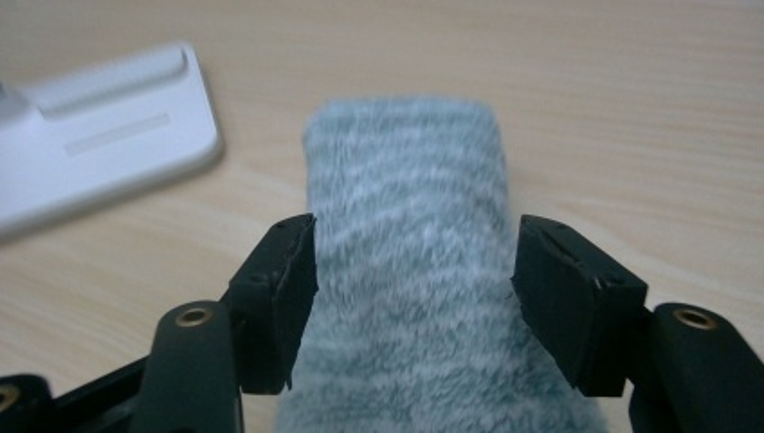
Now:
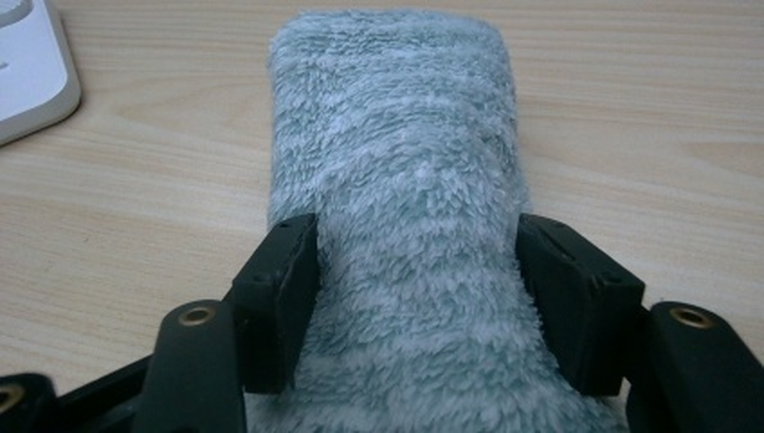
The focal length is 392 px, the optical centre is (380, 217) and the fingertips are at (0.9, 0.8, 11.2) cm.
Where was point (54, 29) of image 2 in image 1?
[204, 89]
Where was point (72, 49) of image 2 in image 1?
[217, 109]
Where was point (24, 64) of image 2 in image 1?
[181, 119]
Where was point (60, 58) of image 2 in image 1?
[210, 116]
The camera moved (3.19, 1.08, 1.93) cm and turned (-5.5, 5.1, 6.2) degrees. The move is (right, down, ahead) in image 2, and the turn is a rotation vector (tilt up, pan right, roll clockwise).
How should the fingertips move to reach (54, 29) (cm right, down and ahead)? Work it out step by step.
Match in image 1: (204, 89)
Lens distortion: small
With the camera's turn undone = (204, 89) rotated by (5.5, -5.1, -6.2) degrees = (137, 62)
Disparity in x = 137 - 54 = 83 px
Pixels from centre = 137 - 380 = -243 px
Depth = (focal length * move right - pixels from centre * move ahead) / disparity = (392 * 3.19 - (-243) * 1.93) / 83 = (1250.48 - (-468.99)) / 83 = 1719.47 / 83 = 20.7 cm
Right of the camera = (x - centre x) * depth / focal length = (54 - 380) * 20.7 / 392 = -17.2 cm
Down from the camera = (y - centre y) * depth / focal length = (29 - 217) * 20.7 / 392 = -9.9 cm
Offset = (right, down, depth) - fingertips = (-17.2, -9.9, 20.7) - (0.9, 0.8, 11.2) = (-18.1, -10.7, 9.5) cm
Would closing now pinch that exact spot? no
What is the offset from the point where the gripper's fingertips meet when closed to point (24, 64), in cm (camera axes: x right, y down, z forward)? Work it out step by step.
Match in image 1: (181, 119)
Lens distortion: small
With the camera's turn undone = (181, 119) rotated by (5.5, -5.1, -6.2) degrees = (116, 98)
Disparity in x = 116 - 24 = 92 px
Pixels from centre = 116 - 380 = -264 px
Depth = (focal length * move right - pixels from centre * move ahead) / disparity = (392 * 3.19 - (-264) * 1.93) / 92 = (1250.48 - (-509.52)) / 92 = 1760 / 92 = 19.1 cm
Right of the camera ≈ -17.5 cm
Down from the camera ≈ -7.5 cm
Offset = (right, down, depth) - fingertips = (-17.5, -7.5, 19.1) - (0.9, 0.8, 11.2) = (-18.4, -8.3, 7.9) cm
Would closing now pinch that exact spot? no
